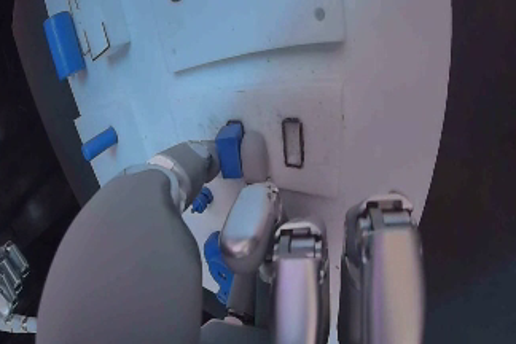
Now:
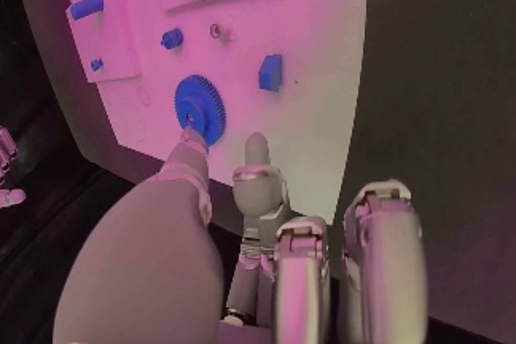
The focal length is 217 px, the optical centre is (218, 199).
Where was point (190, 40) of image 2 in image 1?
[221, 205]
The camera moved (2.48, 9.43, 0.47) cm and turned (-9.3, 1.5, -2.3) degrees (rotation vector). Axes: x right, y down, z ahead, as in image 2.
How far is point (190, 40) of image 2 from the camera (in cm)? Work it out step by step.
In image 1: (221, 205)
Lens distortion: too large to triangulate
Estimated depth: about 18.4 cm
